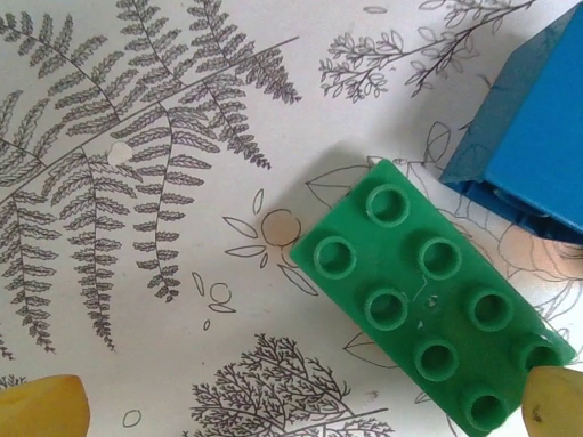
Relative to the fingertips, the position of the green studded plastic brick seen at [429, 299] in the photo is higher.
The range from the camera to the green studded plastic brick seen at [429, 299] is 104 mm.
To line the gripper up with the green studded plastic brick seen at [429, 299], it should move 29 mm to the right and 12 mm up.
